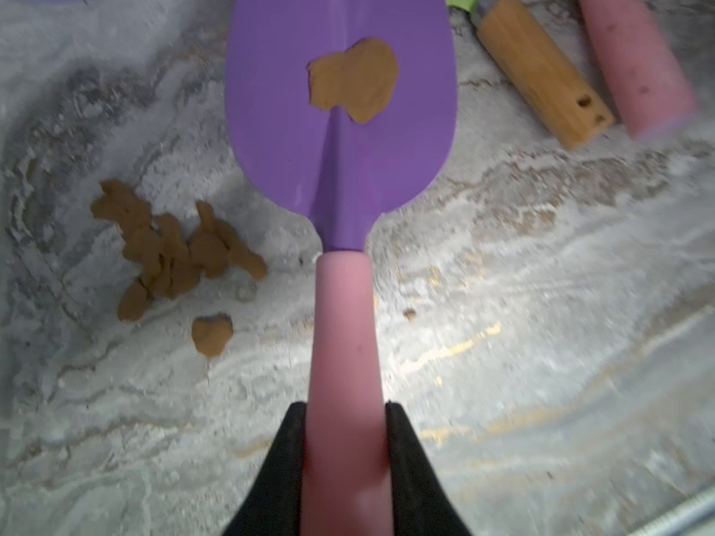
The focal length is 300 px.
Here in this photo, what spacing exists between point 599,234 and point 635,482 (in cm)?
15.2

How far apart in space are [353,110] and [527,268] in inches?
5.68

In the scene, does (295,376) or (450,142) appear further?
(295,376)

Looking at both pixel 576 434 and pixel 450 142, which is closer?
pixel 450 142

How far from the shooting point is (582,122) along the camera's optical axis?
0.144m

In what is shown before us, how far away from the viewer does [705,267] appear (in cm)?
18.8

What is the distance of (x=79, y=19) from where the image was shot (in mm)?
161

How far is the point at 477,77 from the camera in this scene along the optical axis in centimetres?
17.2

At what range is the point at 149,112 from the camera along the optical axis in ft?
0.549

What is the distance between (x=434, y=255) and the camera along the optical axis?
7.14 inches

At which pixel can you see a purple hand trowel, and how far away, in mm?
(337, 140), 98 mm

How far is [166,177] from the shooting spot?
6.75 inches

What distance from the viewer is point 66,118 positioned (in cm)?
16.6

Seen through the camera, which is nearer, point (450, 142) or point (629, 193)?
point (450, 142)

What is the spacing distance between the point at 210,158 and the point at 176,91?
0.131 ft

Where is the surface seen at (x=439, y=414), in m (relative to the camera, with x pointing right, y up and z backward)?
(0.051, -0.085, -0.192)

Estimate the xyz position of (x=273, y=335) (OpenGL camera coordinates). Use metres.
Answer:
(-0.051, -0.038, -0.183)

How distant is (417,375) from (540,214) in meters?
0.118
